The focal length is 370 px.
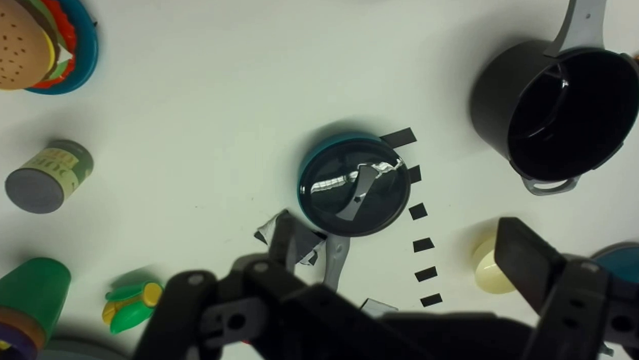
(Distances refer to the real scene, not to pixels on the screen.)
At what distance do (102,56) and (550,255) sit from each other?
1.169 ft

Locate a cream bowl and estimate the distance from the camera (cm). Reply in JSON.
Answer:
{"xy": [487, 273], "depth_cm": 48.1}

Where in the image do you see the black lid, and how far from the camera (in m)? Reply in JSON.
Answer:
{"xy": [355, 187], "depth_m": 0.363}

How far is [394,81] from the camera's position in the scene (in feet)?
1.185

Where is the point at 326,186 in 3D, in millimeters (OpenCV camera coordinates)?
(7, 6, 360)

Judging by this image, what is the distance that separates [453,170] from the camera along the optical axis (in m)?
0.420

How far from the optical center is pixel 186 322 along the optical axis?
3.59 inches

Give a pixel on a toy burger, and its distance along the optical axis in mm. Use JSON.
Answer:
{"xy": [20, 48], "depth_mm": 260}

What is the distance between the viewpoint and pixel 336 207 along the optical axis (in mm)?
372

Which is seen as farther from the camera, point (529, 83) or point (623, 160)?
point (623, 160)

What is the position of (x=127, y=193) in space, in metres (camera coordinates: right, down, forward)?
(-0.198, 0.014, 0.387)

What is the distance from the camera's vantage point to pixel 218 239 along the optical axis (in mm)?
426

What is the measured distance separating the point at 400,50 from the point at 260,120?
14.8 cm

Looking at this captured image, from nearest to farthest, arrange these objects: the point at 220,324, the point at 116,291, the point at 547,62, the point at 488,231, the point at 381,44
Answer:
the point at 220,324 < the point at 547,62 < the point at 381,44 < the point at 116,291 < the point at 488,231

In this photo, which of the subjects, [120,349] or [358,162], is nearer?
[358,162]

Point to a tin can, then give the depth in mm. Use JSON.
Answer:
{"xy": [60, 168], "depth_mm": 322}

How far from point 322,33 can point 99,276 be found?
36.8cm

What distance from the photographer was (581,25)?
0.930 ft

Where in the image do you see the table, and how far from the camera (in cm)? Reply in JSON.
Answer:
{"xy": [208, 109], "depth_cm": 35.5}

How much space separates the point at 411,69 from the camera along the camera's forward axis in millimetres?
358

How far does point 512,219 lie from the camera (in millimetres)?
147

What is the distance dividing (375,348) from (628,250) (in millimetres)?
592
